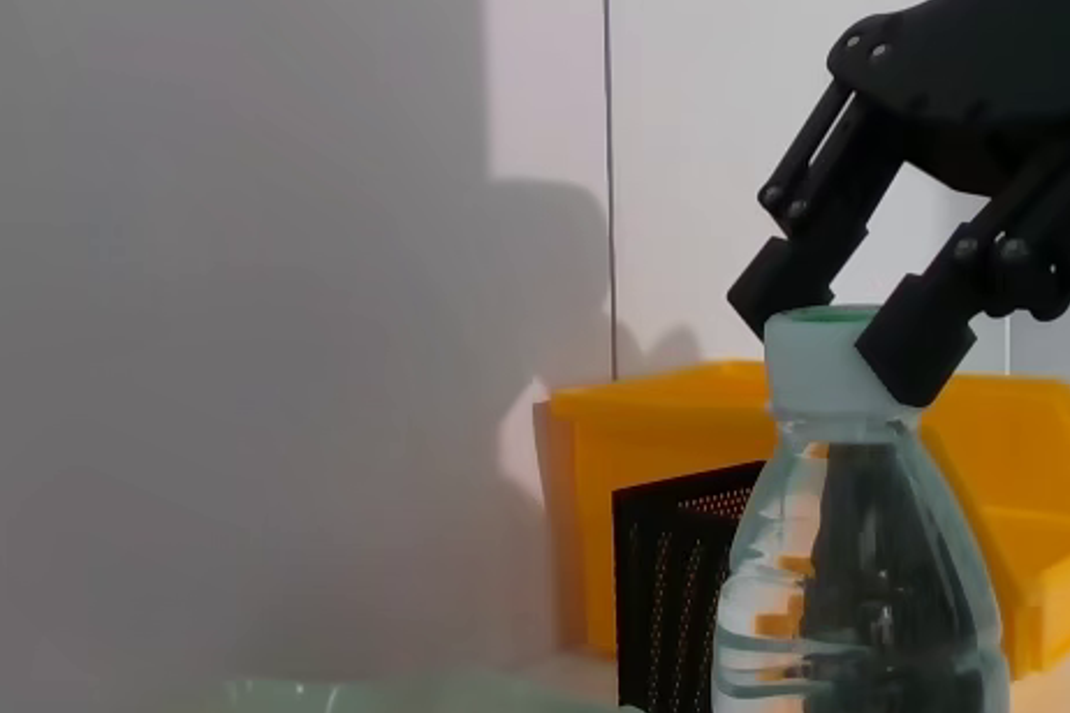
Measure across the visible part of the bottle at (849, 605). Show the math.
Physical span ~ 5.4 cm
Edge pixels: (719, 605), (994, 605)
Span in the image = 994 - 719 = 275 px
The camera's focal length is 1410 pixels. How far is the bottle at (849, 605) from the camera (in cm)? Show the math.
Depth = focal length * physical span / span in the image = 1410 * 5.4 / 275 = 27.7 cm
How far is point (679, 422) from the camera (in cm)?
57.7
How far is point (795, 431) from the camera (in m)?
0.286
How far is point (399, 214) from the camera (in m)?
0.559
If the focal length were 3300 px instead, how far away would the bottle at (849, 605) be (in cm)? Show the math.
Depth = focal length * physical span / span in the image = 3300 * 5.4 / 275 = 64.8 cm
